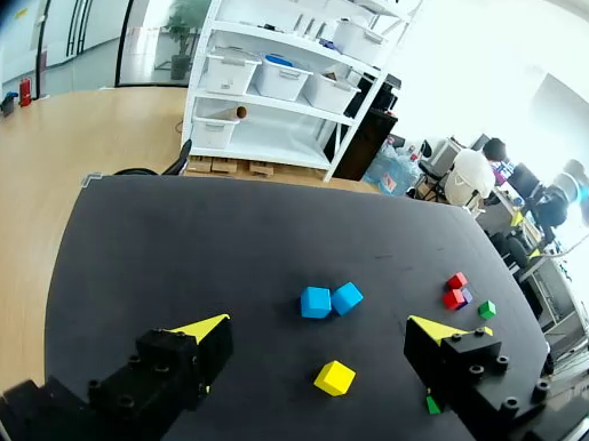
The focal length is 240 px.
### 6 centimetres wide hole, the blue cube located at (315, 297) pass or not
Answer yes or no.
Yes

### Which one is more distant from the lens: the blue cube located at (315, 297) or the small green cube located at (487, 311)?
The small green cube is further away.

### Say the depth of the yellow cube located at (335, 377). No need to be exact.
Estimated at 23 centimetres.

